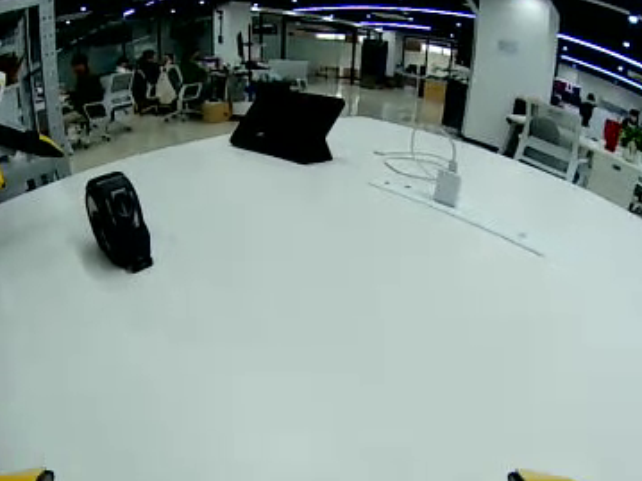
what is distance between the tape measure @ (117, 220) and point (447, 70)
6.01 m
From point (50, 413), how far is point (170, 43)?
6.96 m
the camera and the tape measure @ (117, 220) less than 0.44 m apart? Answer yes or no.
yes
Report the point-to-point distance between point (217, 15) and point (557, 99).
5.50 m
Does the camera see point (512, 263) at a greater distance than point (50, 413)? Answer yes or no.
yes
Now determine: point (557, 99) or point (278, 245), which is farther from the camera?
point (557, 99)
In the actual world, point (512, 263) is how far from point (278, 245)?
0.29 m
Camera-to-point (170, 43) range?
5.65 m
